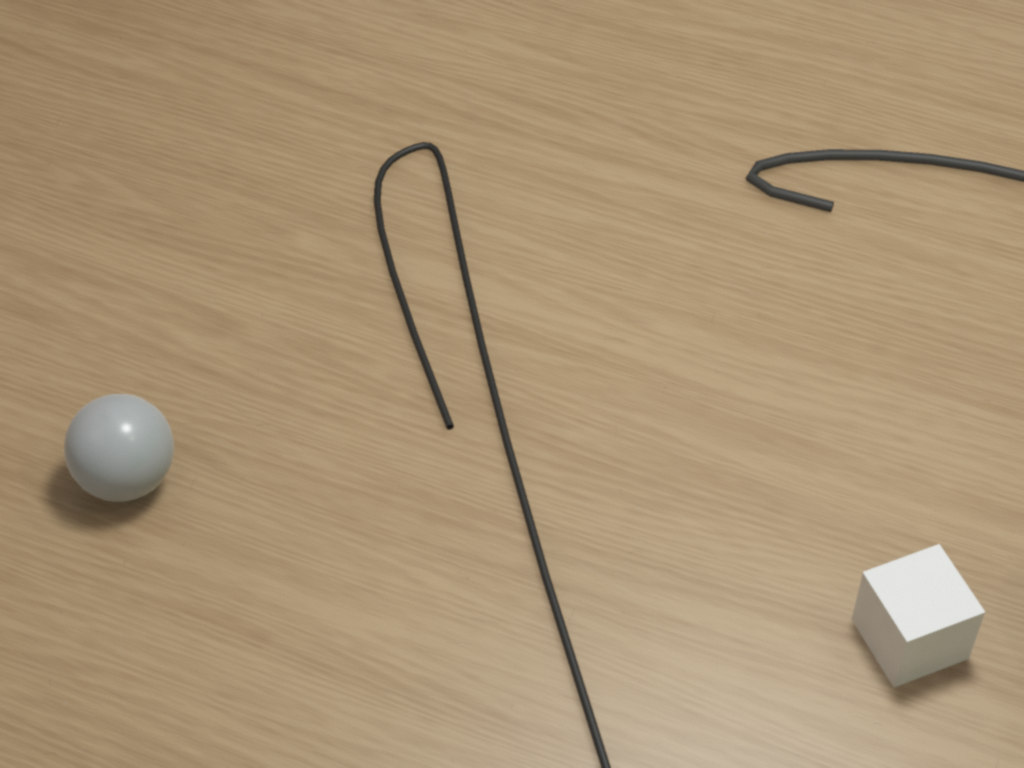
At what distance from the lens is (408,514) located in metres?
0.74

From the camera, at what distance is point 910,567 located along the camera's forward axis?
0.68 metres

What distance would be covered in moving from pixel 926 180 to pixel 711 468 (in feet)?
0.65

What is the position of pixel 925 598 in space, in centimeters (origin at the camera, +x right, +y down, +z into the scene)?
(14.9, 7.7, 67.5)

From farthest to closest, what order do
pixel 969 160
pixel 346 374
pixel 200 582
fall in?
1. pixel 969 160
2. pixel 346 374
3. pixel 200 582

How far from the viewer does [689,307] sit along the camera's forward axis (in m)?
0.81

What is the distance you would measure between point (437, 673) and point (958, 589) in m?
0.19

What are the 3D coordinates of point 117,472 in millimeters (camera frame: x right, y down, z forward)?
(-151, 34, 717)

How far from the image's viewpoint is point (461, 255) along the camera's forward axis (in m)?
0.82

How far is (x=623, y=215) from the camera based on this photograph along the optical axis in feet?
2.77

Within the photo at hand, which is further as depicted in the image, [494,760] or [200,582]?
[200,582]

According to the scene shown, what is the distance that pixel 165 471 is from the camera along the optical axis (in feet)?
2.40

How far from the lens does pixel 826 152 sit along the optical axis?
2.828 ft

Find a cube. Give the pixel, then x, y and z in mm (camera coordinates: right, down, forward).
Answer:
(917, 615), at (145, 83, 671)

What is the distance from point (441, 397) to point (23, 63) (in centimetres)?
29.9

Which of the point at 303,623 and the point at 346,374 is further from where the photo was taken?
the point at 346,374

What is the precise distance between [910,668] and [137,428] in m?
0.30

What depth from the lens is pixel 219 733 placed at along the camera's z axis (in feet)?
2.23
